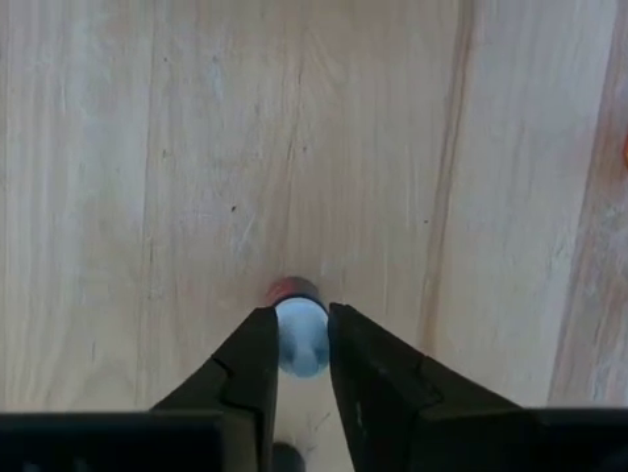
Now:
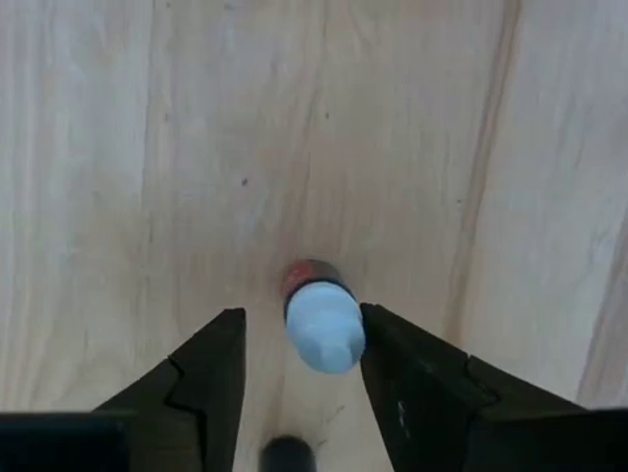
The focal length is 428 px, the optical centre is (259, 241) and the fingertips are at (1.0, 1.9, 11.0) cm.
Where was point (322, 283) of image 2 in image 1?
[298, 298]
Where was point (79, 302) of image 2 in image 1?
[88, 318]
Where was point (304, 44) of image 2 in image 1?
[283, 88]
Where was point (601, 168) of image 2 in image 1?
[551, 190]
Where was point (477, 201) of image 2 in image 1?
[442, 221]
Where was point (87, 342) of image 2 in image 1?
[94, 354]
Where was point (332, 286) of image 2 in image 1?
[306, 301]
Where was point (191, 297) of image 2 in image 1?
[188, 312]
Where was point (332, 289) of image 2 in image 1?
[306, 303]
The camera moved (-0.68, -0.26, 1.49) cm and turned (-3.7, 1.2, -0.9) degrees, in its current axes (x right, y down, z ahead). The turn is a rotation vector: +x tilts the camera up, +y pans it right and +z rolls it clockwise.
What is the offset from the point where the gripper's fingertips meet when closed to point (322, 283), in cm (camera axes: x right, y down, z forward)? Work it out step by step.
In image 1: (298, 298)
Lens distortion: small
With the camera's turn undone = (298, 298) rotated by (3.7, -1.2, 0.9) degrees = (288, 271)
Parallax in x = 288 - 322 = -34 px
Pixels from centre = 288 - 259 = 29 px
Depth = (focal length * move right - pixels from centre * move ahead) / parallax = (428 * (-0.68) - 29 * 1.49) / (-34) = (-291.04 - 43.21) / (-34) = -334.25 / (-34) = 9.8 cm
Right of the camera = (x - centre x) * depth / focal length = (322 - 259) * 9.8 / 428 = 1.4 cm
Down from the camera = (y - centre y) * depth / focal length = (283 - 241) * 9.8 / 428 = 1.0 cm
Offset = (right, down, depth) - fingertips = (1.4, 1.0, 9.8) - (1.0, 1.9, 11.0) = (0.4, -0.9, -1.2) cm
Would the fingertips close on that exact spot? maybe
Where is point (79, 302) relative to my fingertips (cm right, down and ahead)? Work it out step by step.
In image 1: (88, 318)
Lens distortion: small
With the camera's turn undone = (88, 318) rotated by (3.7, -1.2, 0.9) degrees = (78, 288)
Parallax in y = 288 - 302 = -14 px
Pixels from centre = 288 - 241 = 47 px
Depth = (focal length * move down - pixels from centre * move ahead) / parallax = (428 * (-0.26) - 47 * 1.49) / (-14) = (-111.28 - 70.03) / (-14) = -181.31 / (-14) = 13.0 cm
Right of the camera = (x - centre x) * depth / focal length = (79 - 259) * 13.0 / 428 = -5.5 cm
Down from the camera = (y - centre y) * depth / focal length = (302 - 241) * 13.0 / 428 = 1.9 cm
Offset = (right, down, depth) - fingertips = (-5.5, 1.9, 13.0) - (1.0, 1.9, 11.0) = (-6.5, 0.0, 2.0) cm
Would the fingertips close on that exact spot? no
